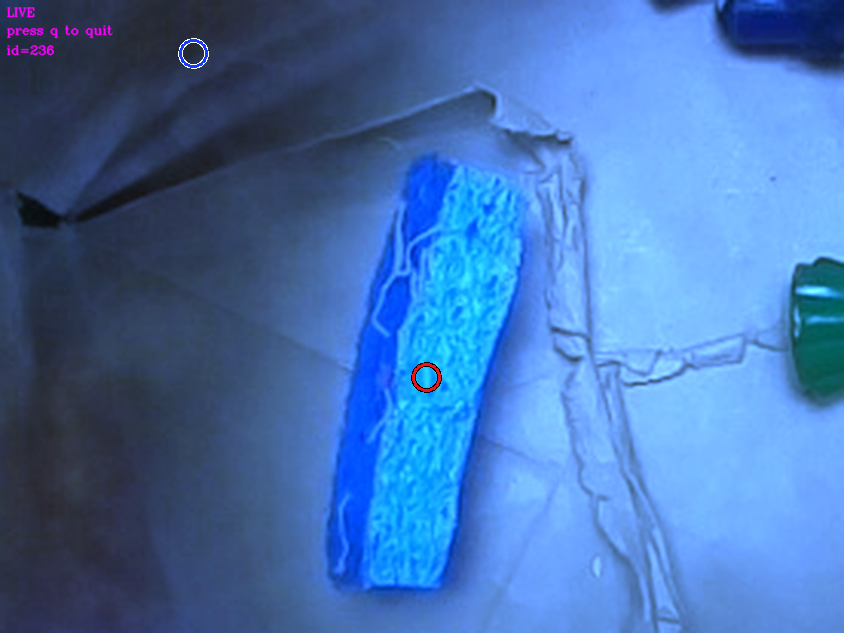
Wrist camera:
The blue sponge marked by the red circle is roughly 2.1cm across.
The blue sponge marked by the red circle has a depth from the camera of 16.0cm.
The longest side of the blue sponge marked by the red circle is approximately 6.9cm.
